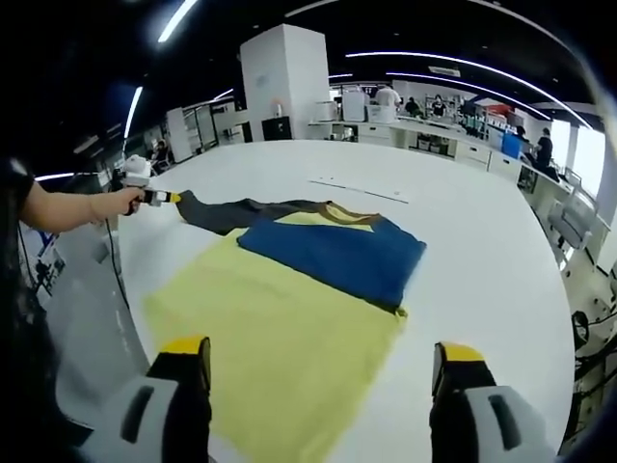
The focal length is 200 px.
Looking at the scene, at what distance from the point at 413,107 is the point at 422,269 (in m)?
5.687

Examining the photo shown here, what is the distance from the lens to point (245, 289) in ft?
0.911

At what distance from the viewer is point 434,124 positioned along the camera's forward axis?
3273 mm

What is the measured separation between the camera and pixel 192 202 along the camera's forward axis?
48.5cm

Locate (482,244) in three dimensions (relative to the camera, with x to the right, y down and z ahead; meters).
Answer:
(0.324, -0.005, 0.307)

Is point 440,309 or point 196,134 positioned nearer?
point 440,309

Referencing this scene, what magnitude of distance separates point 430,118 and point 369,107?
11.398ft

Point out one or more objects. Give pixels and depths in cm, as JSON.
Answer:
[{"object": "blue garment", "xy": [337, 246], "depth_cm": 32.9}, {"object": "white pillar", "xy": [284, 82], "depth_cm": 206.0}, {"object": "thin white strip", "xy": [358, 190], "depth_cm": 50.3}, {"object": "yellow template", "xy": [280, 333], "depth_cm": 22.3}, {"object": "white table", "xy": [463, 231], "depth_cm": 34.2}]

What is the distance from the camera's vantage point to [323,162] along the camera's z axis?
2.365ft

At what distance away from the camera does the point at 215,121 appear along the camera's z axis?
457.5 centimetres

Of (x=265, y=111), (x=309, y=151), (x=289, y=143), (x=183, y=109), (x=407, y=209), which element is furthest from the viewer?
(x=183, y=109)

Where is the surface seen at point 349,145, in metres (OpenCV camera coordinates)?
(0.162, -0.526, 0.952)

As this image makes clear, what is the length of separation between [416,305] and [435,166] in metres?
0.669

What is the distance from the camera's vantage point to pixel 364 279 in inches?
10.72

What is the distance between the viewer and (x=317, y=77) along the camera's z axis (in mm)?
2334

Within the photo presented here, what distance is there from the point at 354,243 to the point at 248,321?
0.664 feet

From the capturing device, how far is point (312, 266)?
302 millimetres

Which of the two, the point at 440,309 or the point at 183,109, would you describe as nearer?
the point at 440,309
